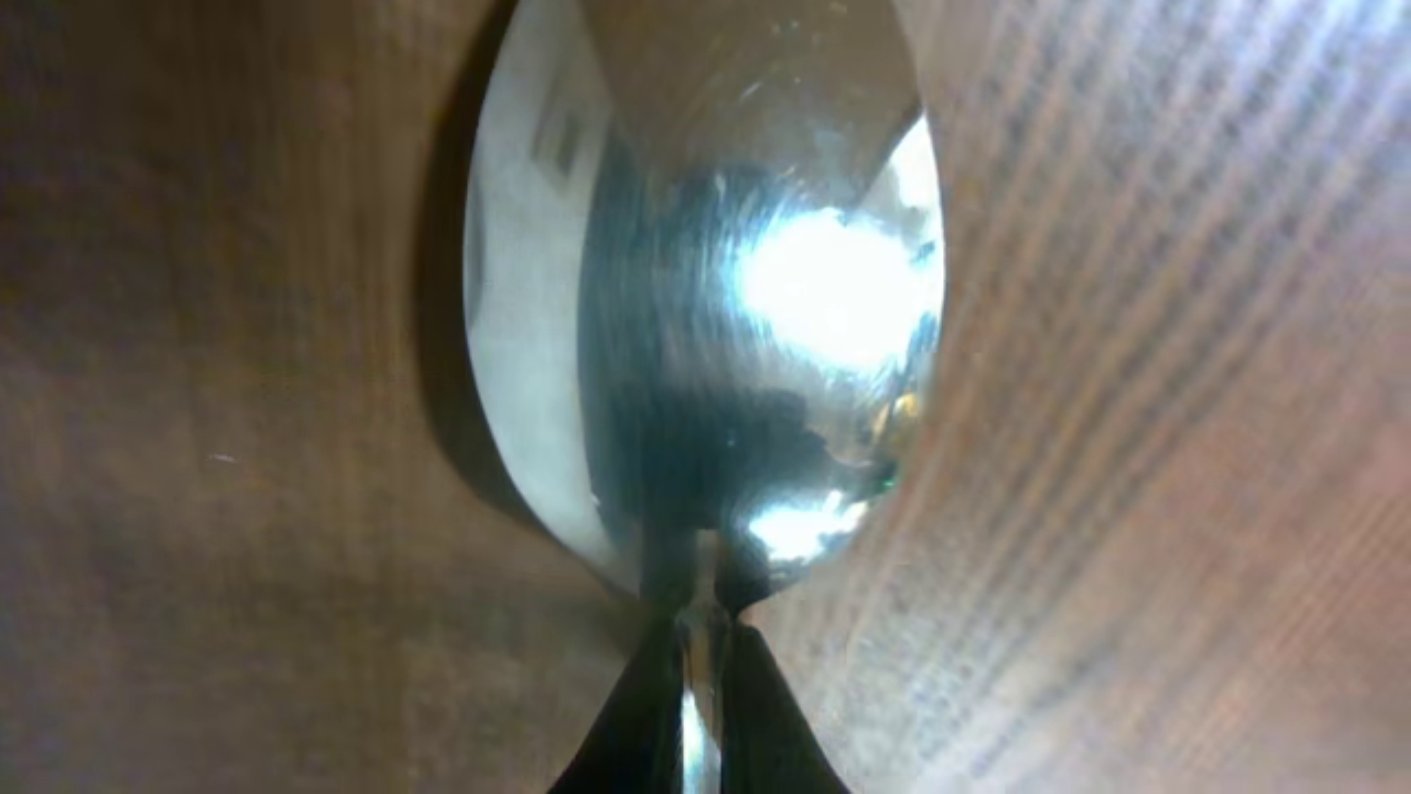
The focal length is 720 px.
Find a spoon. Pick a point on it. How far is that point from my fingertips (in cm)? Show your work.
Where the fingertips would meet: at (697, 657), depth ≈ 9.5 cm
Spoon: at (708, 250), depth ≈ 6.3 cm
Forward = object depth - fingertip depth = 6.3 - 9.5 = -3.2 cm
Right of the fingertips ≈ 0.1 cm
Down from the fingertips ≈ -4.8 cm
Distance = √(forward² + right² + down²) = √((-3.2)² + 0.1² + (-4.8)²) = 5.8 cm
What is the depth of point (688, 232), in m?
0.063
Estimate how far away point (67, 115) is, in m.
0.061
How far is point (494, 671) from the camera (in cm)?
9.6
